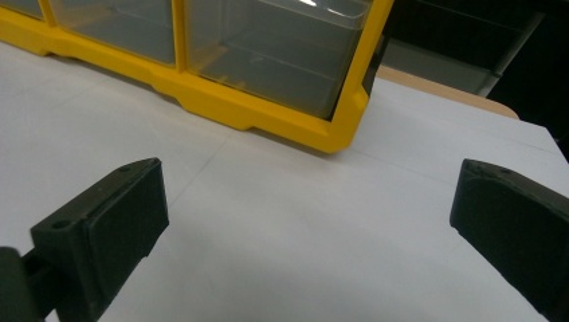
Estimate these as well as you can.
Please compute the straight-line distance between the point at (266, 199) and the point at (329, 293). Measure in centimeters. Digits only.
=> 6.4
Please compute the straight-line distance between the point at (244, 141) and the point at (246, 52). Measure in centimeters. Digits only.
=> 6.1
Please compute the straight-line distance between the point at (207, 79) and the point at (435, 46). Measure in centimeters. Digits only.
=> 137.0
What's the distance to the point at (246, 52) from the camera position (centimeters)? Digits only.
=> 19.4
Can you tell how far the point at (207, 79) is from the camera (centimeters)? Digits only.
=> 21.7
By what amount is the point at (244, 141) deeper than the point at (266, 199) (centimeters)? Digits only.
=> 3.5
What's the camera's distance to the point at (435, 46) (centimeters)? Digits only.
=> 128.6
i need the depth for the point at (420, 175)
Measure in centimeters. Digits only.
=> 21.8
